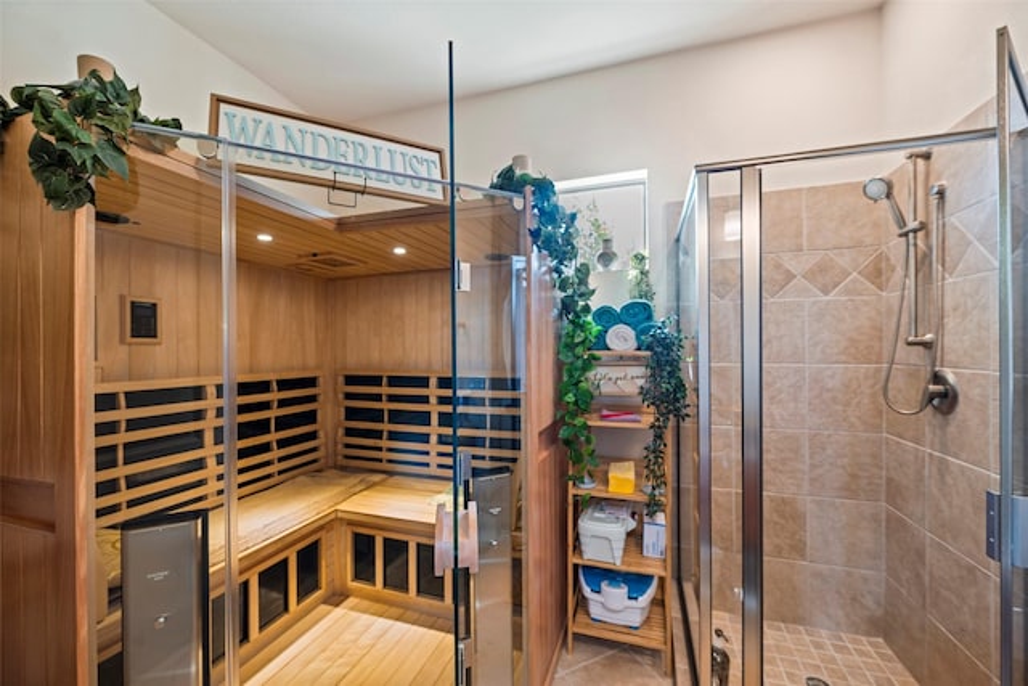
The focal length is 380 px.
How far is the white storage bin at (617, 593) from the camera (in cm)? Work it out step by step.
Edges: (578, 577), (657, 589)
Physical size ≈ 34.0 cm
Size in the image = sqrt((657 - 578)^2 + (589 - 577)^2) = 80 px
Distance from the camera = focal length * physical size / size in the image = 380 * 34.0 / 80 = 161.5 cm
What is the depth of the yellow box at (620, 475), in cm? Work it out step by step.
Edges: (622, 461), (622, 494)
Physical size ≈ 14.3 cm
Size in the image = 494 - 461 = 33 px
Distance from the camera = focal length * physical size / size in the image = 380 * 14.3 / 33 = 164.7 cm
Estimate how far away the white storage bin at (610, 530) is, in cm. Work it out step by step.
Edges: (606, 501), (606, 563)
Physical size ≈ 26.3 cm
Size in the image = 563 - 501 = 62 px
Distance from the camera = focal length * physical size / size in the image = 380 * 26.3 / 62 = 161.2 cm
